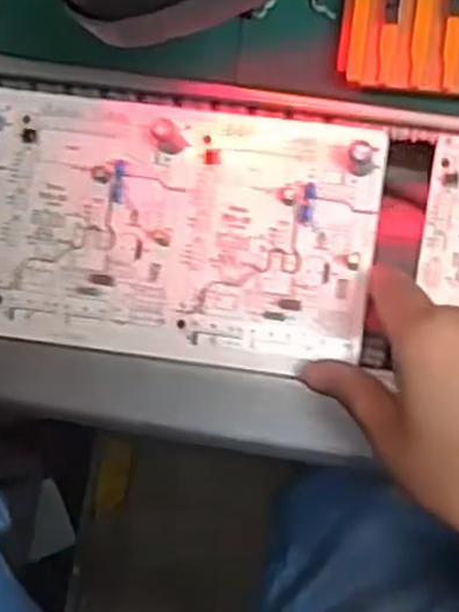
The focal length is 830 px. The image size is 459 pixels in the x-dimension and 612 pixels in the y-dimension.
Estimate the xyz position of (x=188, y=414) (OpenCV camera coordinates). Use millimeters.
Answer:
(-20, 54, 406)

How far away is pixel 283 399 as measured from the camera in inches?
16.11

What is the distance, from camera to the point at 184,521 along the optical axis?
3.857 ft

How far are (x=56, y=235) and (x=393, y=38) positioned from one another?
0.570ft

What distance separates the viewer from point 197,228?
377 mm

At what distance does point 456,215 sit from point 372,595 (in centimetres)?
26.2

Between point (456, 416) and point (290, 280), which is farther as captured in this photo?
point (290, 280)

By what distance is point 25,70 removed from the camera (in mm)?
438

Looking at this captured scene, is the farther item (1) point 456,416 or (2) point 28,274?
(2) point 28,274

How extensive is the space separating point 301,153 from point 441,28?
0.080m

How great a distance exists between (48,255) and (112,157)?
0.053 metres

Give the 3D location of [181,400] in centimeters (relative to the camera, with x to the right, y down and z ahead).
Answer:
(-2.4, 4.7, 41.1)

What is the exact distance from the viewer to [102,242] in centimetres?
38.2

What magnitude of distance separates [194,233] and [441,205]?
0.119 m

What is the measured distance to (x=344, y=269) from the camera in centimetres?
36.4

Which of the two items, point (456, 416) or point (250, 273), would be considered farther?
point (250, 273)

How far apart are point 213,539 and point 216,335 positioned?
0.860 m

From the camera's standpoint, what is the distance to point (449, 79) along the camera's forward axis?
357 mm

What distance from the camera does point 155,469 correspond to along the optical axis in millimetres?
1194

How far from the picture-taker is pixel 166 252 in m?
0.377

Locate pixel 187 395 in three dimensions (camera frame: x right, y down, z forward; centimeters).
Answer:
(-2.1, 4.5, 41.2)
